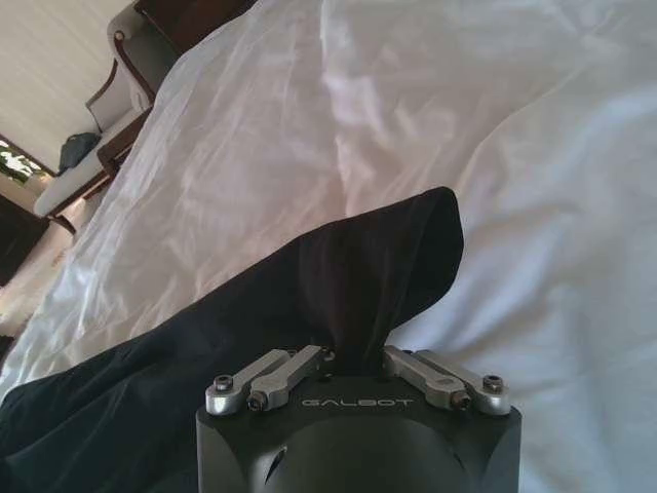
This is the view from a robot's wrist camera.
Prompt: Which has the larger depth value, the point at (78, 68) or the point at (192, 223)?
Response: The point at (78, 68)

Prompt: Of the point at (510, 100) and the point at (345, 90), which has the smaller depth?
Response: The point at (510, 100)

Prompt: Give me the direct distance from the point at (78, 68) to the point at (622, 100). Use m.
Response: Roughly 4.054m

Prompt: Not the pixel distance, the real one: how far is the point at (192, 223) from the point at (364, 36), in m?
Response: Roughly 0.348m

Prompt: Judging from the image, how far is the point at (510, 100) from the point at (345, 90), in m?
Response: Roughly 0.231m

Prompt: The point at (490, 355) or the point at (364, 36): which one is nearer the camera?
Response: The point at (490, 355)

